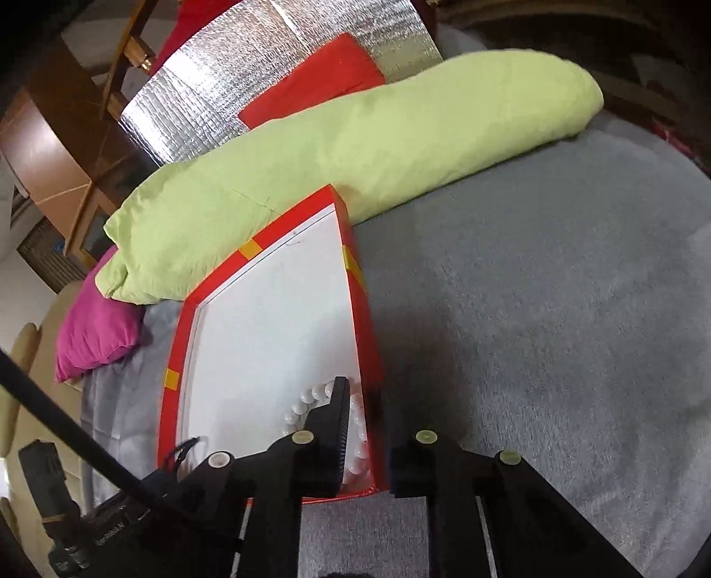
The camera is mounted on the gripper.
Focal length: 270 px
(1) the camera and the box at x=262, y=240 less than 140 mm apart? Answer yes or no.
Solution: No
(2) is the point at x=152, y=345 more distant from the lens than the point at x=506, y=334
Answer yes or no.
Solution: Yes
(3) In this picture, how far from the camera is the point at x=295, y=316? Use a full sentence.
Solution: The point at x=295, y=316 is at a depth of 217 mm.
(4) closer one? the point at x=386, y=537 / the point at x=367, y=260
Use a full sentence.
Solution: Between the point at x=386, y=537 and the point at x=367, y=260, the one more in the foreground is the point at x=386, y=537.
